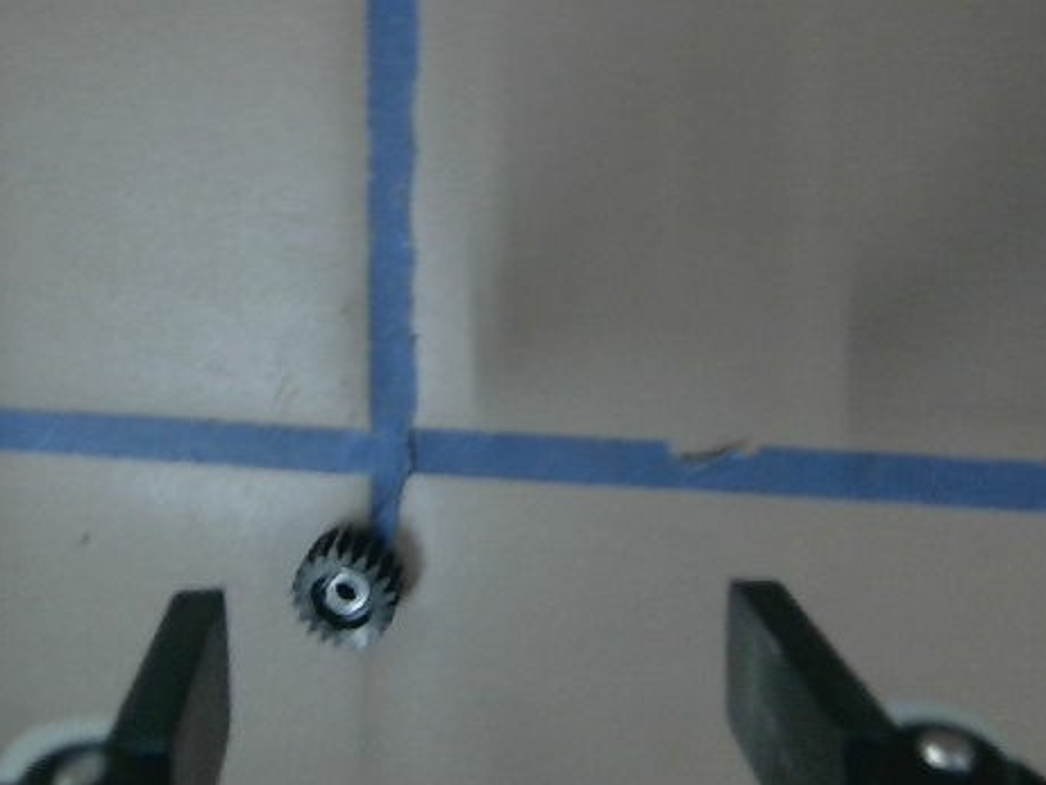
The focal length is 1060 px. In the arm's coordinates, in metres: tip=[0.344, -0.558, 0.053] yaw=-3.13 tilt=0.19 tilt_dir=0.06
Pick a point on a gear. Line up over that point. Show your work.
Gear: at (348, 579)
Going straight down, the gripper lands at: (506, 500)
Offset right in the image ≈ -0.031 m
Offset up in the image ≈ -0.016 m
Image right, in the arm's axes = (cos(yaw), sin(yaw)) = (cos(-3.13), sin(-3.13)) = (-1.000, -0.012)
Image up, in the arm's axes = (-sin(yaw), cos(yaw)) = (0.012, -1.000)
Move = offset right * image right + offset up * image up = -0.031 * (-1.000, -0.012) + (-0.016) * (0.012, -1.000) = (0.031, 0.016) m
New position = tip + move = (0.344, -0.558) + (0.031, 0.016) = (0.375, -0.542) m
Distance to move = sqrt(0.031^2 + 0.016^2) = 0.035 m
Lined up already (within 0.02 m)? 0.035 >= 0.02, so no
